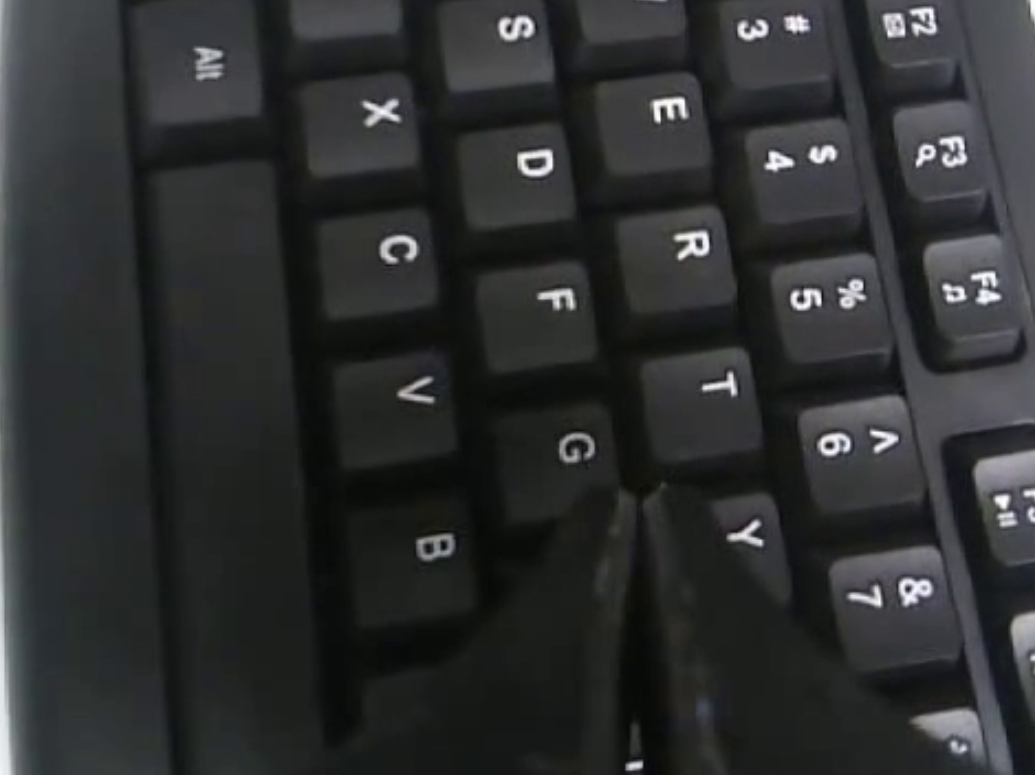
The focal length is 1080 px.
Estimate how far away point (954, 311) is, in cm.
14.2
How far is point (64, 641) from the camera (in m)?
0.131
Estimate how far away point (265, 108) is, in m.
0.142
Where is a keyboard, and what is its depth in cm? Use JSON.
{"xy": [465, 181], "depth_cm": 14.2}
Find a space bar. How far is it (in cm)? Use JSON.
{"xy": [245, 710], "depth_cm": 12.7}
